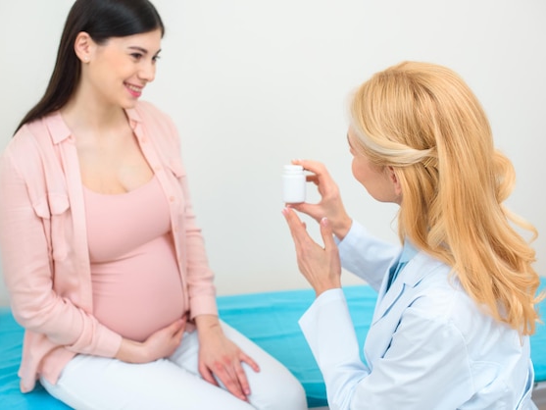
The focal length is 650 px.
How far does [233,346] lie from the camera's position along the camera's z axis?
1748 mm

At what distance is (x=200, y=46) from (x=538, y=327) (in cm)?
145

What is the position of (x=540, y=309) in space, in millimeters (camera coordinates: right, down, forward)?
(920, 359, 2245)

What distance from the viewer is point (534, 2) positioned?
2529mm

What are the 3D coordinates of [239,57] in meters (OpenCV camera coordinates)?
(-0.12, -0.51, 2.28)

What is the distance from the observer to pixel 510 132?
8.73 ft

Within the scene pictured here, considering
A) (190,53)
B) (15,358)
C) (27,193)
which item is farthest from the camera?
(190,53)

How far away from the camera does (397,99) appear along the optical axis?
121 cm

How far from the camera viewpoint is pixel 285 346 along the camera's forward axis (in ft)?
6.61

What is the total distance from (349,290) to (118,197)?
42.8 inches

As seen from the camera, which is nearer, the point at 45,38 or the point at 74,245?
the point at 74,245

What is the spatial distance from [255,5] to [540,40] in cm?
117

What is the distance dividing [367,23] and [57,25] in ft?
3.56

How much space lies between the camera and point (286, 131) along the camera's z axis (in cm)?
242

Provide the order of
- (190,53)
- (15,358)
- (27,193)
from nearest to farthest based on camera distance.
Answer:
1. (27,193)
2. (15,358)
3. (190,53)

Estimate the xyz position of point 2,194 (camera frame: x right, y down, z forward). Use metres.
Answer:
(-0.61, -0.02, 1.47)

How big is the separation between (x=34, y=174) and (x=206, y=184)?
0.95 metres

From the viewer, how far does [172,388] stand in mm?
1554

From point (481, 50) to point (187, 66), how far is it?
1153 mm

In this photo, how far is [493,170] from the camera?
123 centimetres

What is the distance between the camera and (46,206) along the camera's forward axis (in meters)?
1.51

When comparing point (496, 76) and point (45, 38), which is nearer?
point (45, 38)

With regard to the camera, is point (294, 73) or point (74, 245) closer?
point (74, 245)
